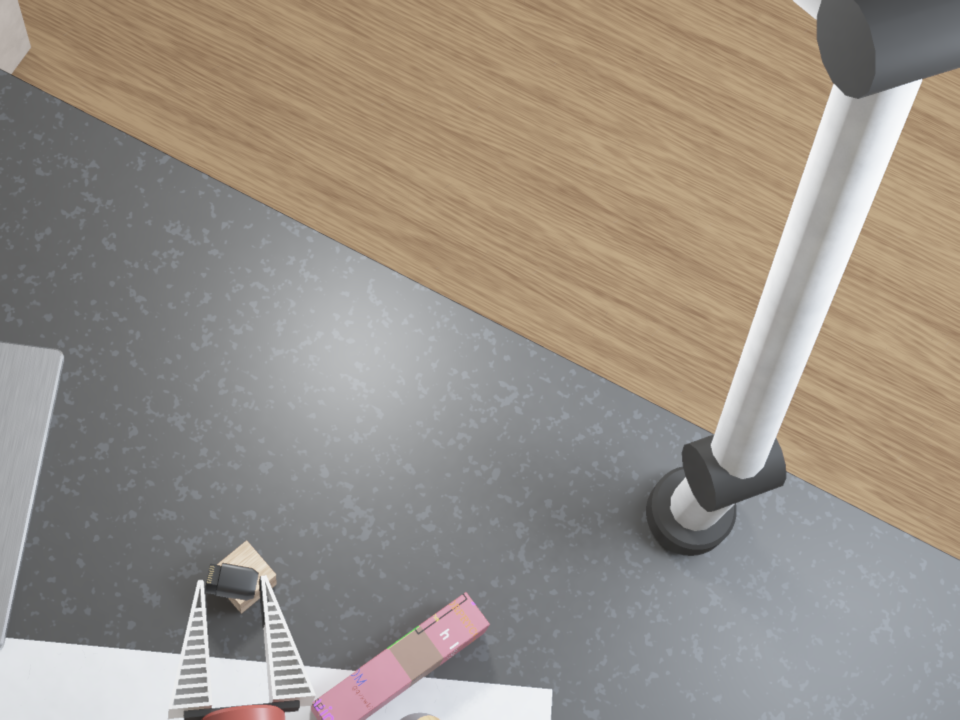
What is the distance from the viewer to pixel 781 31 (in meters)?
2.827

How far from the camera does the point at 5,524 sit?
150.0 centimetres

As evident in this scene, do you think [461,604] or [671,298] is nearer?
[461,604]

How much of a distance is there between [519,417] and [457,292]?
978 mm

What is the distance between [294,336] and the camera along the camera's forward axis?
1615mm

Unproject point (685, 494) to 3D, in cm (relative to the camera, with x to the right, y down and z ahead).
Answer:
(19.9, 13.0, 150.4)

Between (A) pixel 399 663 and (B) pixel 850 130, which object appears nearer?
(B) pixel 850 130

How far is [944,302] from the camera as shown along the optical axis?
105.20 inches

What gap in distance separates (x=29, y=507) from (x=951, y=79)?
6.445 feet

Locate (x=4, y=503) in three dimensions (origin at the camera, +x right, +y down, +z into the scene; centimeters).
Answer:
(-46.0, 13.9, 150.7)

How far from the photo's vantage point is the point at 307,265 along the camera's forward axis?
164.5 centimetres

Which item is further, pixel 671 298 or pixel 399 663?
pixel 671 298

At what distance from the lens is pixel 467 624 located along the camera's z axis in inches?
58.47

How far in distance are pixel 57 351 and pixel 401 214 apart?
3.640ft

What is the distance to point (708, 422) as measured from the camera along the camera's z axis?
8.346 ft

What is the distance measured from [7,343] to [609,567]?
2.119ft

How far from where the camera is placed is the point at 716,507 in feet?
4.620
